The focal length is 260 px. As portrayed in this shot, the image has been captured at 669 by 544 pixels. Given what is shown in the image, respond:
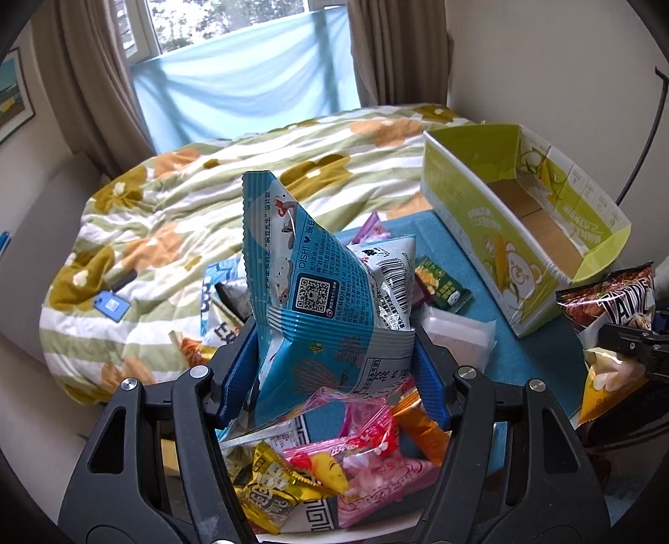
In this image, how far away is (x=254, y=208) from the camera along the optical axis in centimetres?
8.5

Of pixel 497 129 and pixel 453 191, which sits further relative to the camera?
pixel 497 129

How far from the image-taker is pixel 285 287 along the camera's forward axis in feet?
0.263

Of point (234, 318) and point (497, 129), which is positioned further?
point (497, 129)

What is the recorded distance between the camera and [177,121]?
42.72 inches

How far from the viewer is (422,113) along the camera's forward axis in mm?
1052

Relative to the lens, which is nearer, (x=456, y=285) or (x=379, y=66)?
(x=456, y=285)

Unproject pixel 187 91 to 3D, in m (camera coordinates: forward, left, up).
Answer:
(0.993, 0.773, 0.869)

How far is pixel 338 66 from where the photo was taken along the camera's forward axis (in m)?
1.143

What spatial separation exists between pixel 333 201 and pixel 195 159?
2.420 ft

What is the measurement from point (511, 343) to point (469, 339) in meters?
0.077

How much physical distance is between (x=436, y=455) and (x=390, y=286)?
183 mm

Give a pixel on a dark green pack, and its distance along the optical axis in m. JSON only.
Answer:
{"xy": [443, 285], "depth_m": 0.304}

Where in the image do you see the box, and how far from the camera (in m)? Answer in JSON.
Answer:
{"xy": [494, 234], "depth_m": 0.249}

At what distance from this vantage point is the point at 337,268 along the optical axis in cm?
8.4

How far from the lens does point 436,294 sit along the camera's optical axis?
0.297 m

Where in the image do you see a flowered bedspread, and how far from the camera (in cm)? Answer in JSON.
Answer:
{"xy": [188, 218], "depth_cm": 77.1}

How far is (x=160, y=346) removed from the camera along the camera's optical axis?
0.502m

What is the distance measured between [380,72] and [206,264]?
1.200 m

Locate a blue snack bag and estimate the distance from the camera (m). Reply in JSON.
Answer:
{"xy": [318, 293], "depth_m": 0.079}

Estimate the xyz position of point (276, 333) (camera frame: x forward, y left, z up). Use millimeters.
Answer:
(81, 19, -26)
